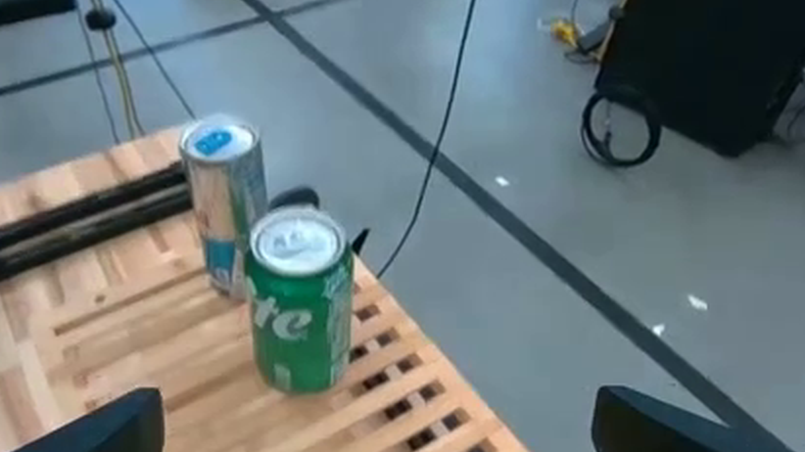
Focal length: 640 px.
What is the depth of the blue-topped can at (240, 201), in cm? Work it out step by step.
Real size ≈ 4.8 cm
Edge pixels: (197, 212), (266, 196)
Apparent size = √((266 − 197)² + (212 − 196)²) = 71 px
Depth = focal length × real size ÷ apparent size = 640 × 4.8 ÷ 71 = 43.3 cm
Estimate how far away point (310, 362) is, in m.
0.403
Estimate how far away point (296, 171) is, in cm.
222.5
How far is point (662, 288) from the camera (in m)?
1.821
